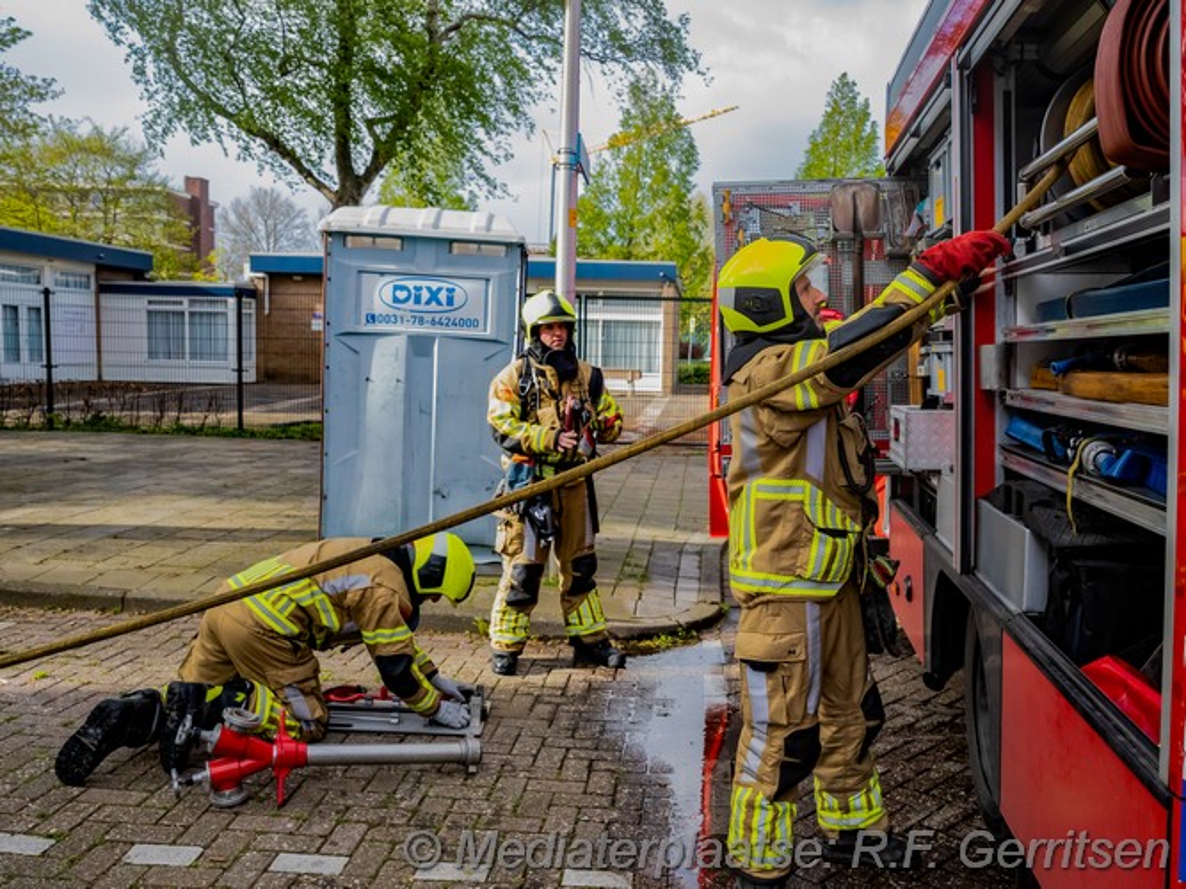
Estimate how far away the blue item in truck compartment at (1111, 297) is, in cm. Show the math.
Edges: (1037, 310), (1169, 292)
Real span: about 33.6 cm
Span in pixels = sqrt((1169 - 1037)^2 + (310 - 292)^2) = 133 px
Focal length: about 1110 px
Distance = focal length * real span / span in pixels = 1110 * 33.6 / 133 = 280.4 cm
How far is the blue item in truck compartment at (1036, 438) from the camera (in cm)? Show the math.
Edges: (1006, 422), (1067, 450)
Real span: about 19.7 cm
Span in pixels = sqrt((1067 - 1006)^2 + (450 - 422)^2) = 67 px
Distance = focal length * real span / span in pixels = 1110 * 19.7 / 67 = 326.4 cm
